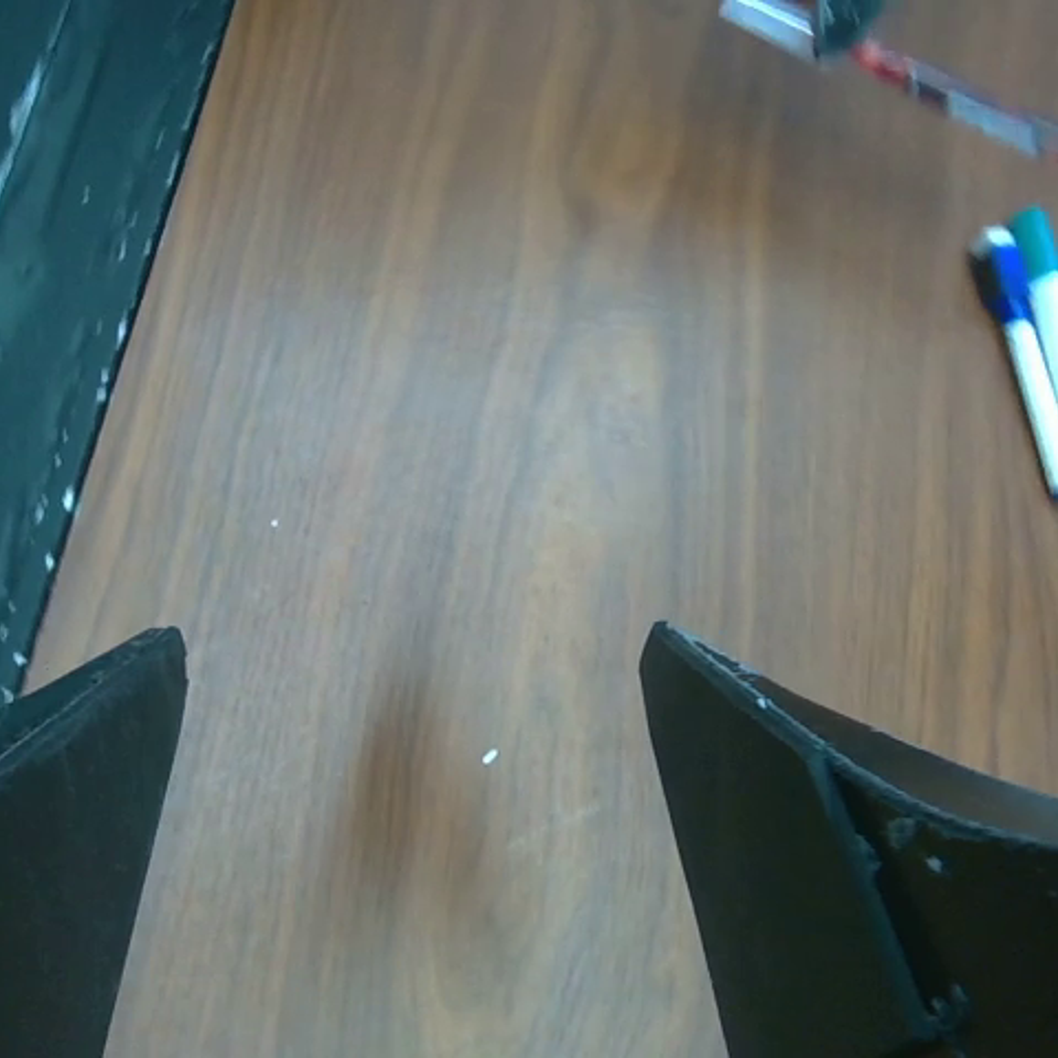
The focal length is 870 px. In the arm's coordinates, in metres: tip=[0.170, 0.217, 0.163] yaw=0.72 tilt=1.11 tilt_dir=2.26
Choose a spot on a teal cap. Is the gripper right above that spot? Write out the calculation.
Teal cap: pixel (1030, 230)
Where the gripper would land: (385, 698)
Gap right in the picture ≈ 0.255 m
Gap up in the picture ≈ 0.185 m
Picture right, in the arm's axes = (cos(yaw), sin(yaw)) = (cos(0.72), sin(0.72)) = (0.752, 0.659)
Picture up, in the arm's axes = (-sin(yaw), cos(yaw)) = (-0.659, 0.752)
Move = gap right × picture right + gap up × picture up = 0.255 × (0.752, 0.659) + 0.185 × (-0.659, 0.752) = (0.070, 0.307) m
Goal = tip + move = (0.170, 0.217) + (0.070, 0.307) = (0.240, 0.524) m
Distance to move = √(0.070² + 0.307²) = 0.315 m
Lined up (within 0.02 m)? 0.315 ≥ 0.02, so no
